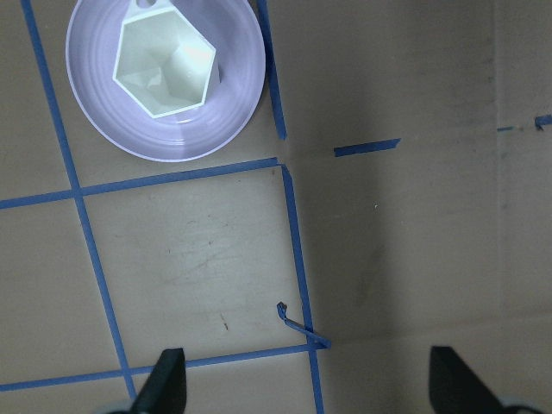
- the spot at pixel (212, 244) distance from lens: 471 millimetres.
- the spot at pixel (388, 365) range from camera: 512 millimetres.
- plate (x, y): (173, 142)
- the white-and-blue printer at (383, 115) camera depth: Not visible.
